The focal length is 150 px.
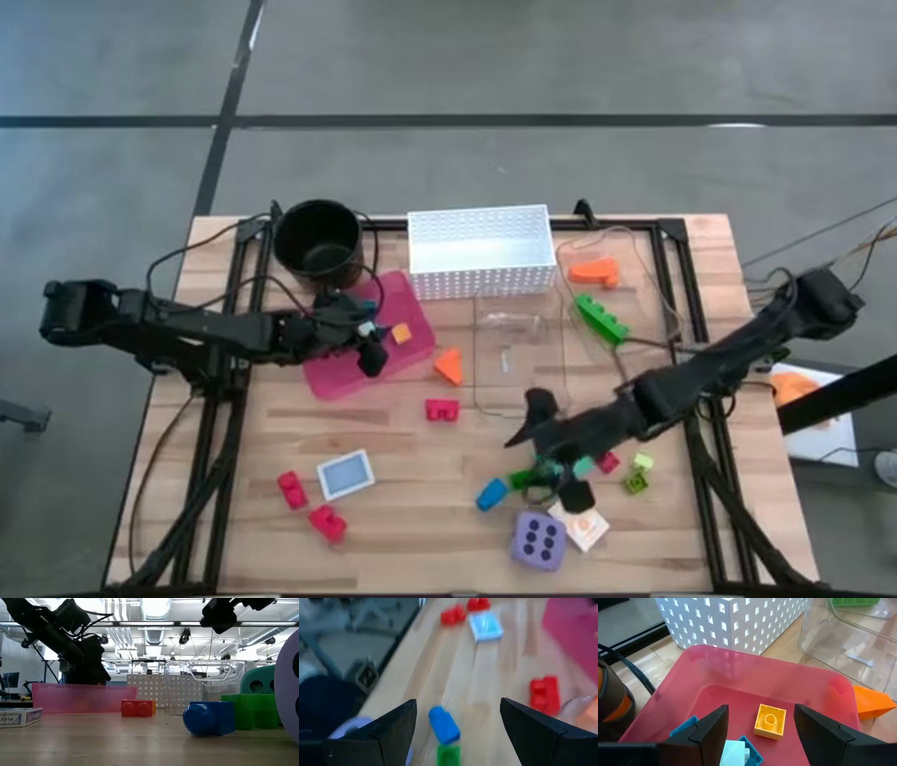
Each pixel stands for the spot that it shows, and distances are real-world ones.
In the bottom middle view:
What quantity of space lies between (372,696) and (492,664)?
0.251 metres

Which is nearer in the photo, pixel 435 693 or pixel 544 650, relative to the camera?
pixel 435 693

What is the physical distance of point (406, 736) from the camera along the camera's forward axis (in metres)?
0.085

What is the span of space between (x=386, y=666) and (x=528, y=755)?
0.322m

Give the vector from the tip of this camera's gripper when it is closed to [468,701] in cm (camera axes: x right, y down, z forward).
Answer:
(2.7, 1.7, 16.7)

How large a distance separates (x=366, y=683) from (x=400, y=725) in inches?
9.42

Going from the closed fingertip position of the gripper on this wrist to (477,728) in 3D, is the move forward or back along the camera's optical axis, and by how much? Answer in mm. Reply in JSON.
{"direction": "forward", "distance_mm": 139}

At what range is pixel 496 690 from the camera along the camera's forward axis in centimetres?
28.6

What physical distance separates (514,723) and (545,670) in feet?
0.893

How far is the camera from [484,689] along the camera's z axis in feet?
0.949

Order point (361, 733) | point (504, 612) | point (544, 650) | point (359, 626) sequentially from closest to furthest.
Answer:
point (361, 733) → point (544, 650) → point (504, 612) → point (359, 626)

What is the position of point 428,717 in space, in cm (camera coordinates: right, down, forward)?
(-3.4, 6.1, 26.4)

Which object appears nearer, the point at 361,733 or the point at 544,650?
the point at 361,733

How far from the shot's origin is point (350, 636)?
1.664m

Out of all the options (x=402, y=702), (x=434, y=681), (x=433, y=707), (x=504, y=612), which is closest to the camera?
(x=433, y=707)

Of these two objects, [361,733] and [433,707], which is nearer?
[361,733]

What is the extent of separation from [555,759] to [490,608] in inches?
18.38

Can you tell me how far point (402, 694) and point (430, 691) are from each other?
53 millimetres

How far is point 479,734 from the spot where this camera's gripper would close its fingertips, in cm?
15.4

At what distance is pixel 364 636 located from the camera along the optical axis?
1639 mm

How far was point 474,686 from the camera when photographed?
295 millimetres

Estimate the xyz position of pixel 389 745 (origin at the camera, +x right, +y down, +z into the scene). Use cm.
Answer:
(-2.5, 2.8, 6.6)

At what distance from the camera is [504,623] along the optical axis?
39.9 cm

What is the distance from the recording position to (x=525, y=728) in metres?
0.079

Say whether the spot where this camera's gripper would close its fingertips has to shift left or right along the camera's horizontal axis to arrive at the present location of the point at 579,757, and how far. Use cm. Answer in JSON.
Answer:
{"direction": "right", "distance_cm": 3.4}

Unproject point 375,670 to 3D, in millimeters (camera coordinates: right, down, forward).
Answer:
(-142, -22, 298)

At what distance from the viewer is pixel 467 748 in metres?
0.231
